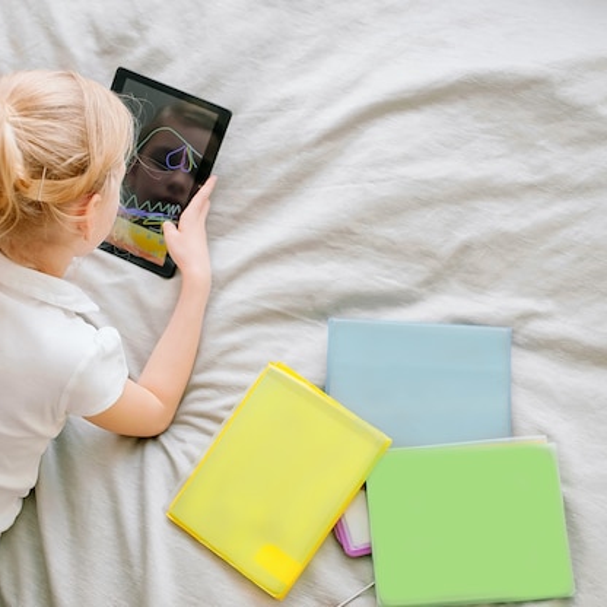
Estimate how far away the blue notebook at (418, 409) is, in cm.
93.8
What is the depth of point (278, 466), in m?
0.922
